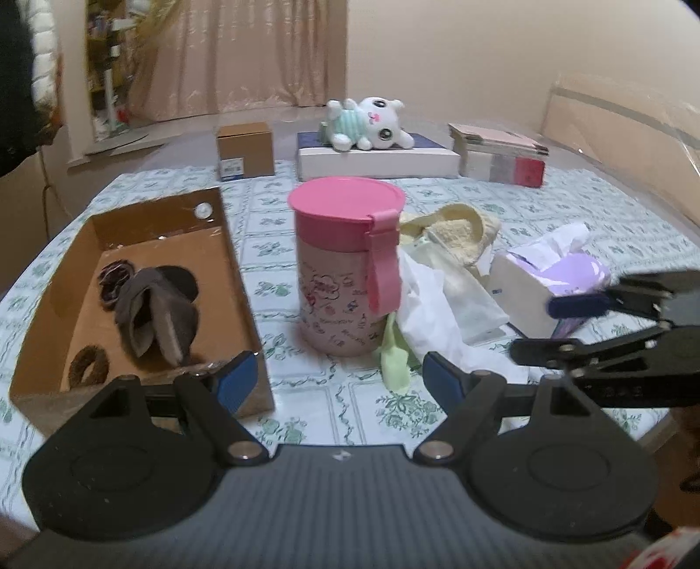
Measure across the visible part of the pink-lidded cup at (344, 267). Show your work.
True span: about 7.9 cm
Opposite edges: (297, 267), (398, 267)
Span in the image = 398 - 297 = 101 px
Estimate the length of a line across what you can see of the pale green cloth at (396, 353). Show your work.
True span: about 2.7 cm
Opposite edges: (379, 355), (410, 352)
Span in the image = sqrt((410 - 379)^2 + (355 - 352)^2) = 31 px
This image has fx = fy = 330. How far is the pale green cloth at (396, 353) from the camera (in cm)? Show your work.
Depth = focal length * true span / span in the image = 330 * 2.7 / 31 = 28.7 cm
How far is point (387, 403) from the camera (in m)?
0.24
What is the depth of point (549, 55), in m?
1.28
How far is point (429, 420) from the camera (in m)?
0.23
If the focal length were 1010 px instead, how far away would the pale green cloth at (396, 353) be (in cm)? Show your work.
Depth = focal length * true span / span in the image = 1010 * 2.7 / 31 = 88.0 cm
